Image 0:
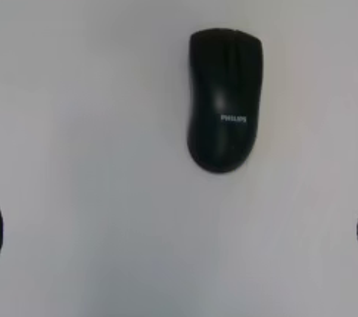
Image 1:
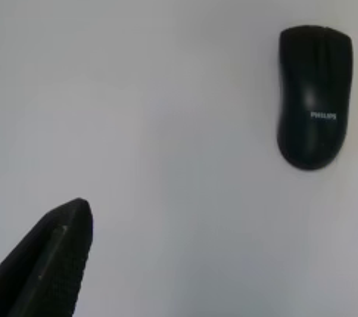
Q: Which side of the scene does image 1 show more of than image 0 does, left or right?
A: left
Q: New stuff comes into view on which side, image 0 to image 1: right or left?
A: left
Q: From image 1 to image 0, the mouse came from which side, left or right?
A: right
